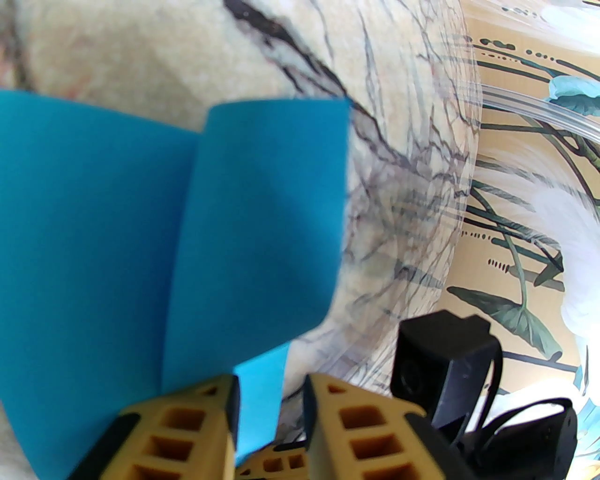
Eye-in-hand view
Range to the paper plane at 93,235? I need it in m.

Somewhere near 0.047 metres.

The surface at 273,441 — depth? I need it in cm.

14.2 centimetres.

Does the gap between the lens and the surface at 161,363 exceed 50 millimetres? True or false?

true

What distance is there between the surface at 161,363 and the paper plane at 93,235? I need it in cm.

About 3.7 centimetres.

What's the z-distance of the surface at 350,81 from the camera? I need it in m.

The surface at 350,81 sits about 0.095 metres away.

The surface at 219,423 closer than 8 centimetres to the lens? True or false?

true

